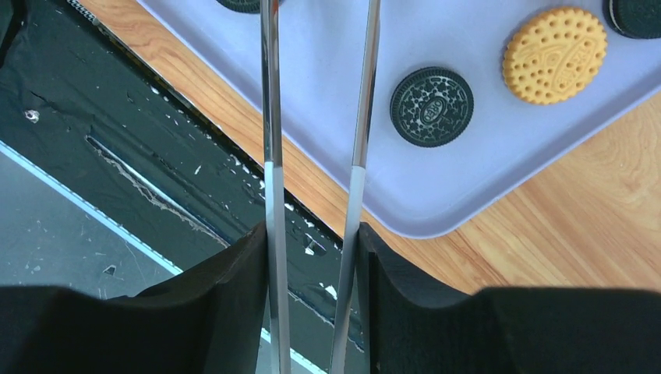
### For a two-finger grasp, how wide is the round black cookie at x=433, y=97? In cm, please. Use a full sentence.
The round black cookie at x=433, y=97 measures 4.5 cm across.

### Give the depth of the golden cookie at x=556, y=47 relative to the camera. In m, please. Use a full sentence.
The golden cookie at x=556, y=47 lies at roughly 0.171 m from the camera.

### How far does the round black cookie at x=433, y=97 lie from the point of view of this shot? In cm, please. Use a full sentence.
Along the camera's viewing axis, the round black cookie at x=433, y=97 is 18.9 cm out.

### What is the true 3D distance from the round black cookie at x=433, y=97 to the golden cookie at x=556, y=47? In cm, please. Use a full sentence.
The distance from the round black cookie at x=433, y=97 to the golden cookie at x=556, y=47 is 6.5 cm.

